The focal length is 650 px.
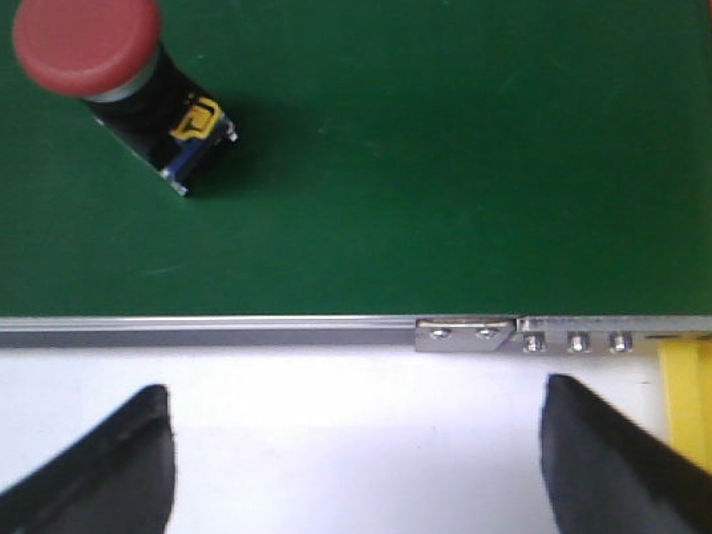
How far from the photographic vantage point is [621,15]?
0.787 ft

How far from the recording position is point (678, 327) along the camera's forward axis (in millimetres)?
211

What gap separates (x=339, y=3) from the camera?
0.816ft

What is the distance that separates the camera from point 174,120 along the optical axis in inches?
8.07

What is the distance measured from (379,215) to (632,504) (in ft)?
0.482

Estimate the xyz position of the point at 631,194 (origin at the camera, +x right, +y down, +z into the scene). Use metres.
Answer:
(0.094, -0.025, 0.223)

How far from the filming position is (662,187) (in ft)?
0.732

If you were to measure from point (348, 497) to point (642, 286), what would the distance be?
14.2 cm

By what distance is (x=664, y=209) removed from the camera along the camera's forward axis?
0.725ft

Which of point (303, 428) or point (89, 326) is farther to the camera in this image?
point (303, 428)

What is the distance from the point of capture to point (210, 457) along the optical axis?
280 millimetres

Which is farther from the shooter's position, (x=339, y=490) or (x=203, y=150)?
(x=339, y=490)

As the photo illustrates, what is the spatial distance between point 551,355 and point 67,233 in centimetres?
19.8

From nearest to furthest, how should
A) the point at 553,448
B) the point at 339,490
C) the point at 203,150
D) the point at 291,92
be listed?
the point at 553,448 → the point at 203,150 → the point at 291,92 → the point at 339,490

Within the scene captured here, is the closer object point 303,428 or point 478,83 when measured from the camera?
point 478,83

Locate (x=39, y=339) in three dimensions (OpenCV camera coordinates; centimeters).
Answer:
(-12.3, 2.8, 25.7)

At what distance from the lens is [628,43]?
237 millimetres

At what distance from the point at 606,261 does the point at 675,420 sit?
0.073 metres

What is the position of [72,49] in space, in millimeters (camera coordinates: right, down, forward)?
(-69, -53, 159)

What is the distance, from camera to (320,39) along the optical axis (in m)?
0.246

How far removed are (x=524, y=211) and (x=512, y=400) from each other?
0.091 m

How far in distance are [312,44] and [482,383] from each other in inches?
6.07

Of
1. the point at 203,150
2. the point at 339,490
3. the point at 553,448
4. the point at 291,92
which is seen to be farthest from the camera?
the point at 339,490
